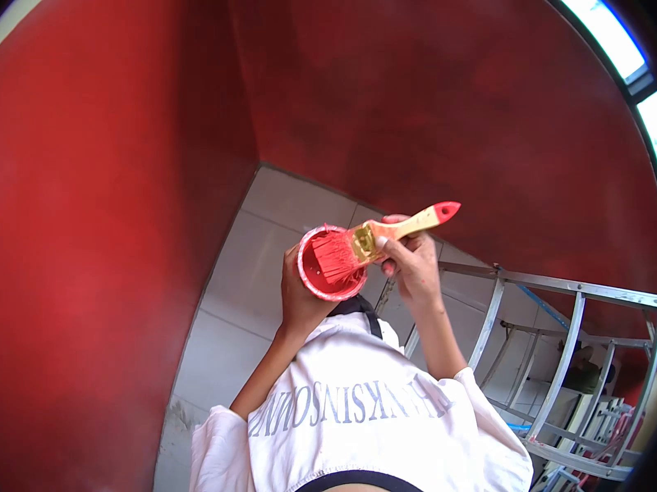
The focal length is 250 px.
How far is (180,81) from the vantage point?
46.4cm

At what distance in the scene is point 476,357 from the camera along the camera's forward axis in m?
0.611

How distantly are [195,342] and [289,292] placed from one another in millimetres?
1156

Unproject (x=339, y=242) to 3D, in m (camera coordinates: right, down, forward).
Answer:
(0.014, -0.004, 0.308)

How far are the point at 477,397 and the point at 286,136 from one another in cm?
106.5

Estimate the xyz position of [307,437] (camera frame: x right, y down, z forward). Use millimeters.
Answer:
(-15, 180, 188)

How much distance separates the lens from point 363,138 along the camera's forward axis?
0.869 m

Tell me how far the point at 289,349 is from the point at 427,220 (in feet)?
0.862

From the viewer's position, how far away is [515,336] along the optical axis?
49.56 inches

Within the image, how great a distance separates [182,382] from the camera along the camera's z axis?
1109 millimetres

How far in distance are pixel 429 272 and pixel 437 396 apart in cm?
14.7

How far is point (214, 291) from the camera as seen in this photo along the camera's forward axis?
4.017ft

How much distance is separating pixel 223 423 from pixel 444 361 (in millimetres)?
331

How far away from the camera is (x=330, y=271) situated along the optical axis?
311 millimetres

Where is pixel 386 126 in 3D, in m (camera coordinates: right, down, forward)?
(0.201, -0.403, 0.777)

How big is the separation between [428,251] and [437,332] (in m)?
0.112

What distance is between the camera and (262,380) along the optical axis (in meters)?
0.347

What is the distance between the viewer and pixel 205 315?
1203 millimetres
